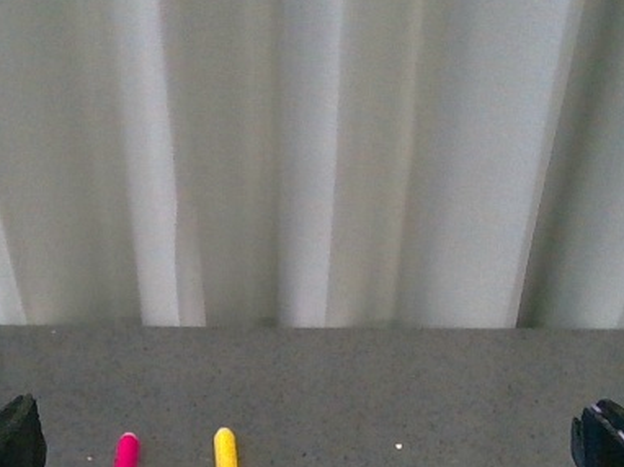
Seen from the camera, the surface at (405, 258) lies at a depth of 67 centimetres.
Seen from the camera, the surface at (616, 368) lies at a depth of 62 centimetres.
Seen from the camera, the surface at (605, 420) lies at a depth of 10 centimetres.
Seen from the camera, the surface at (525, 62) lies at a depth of 56 centimetres.
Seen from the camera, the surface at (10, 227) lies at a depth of 58 centimetres.
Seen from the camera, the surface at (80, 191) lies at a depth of 62 centimetres.
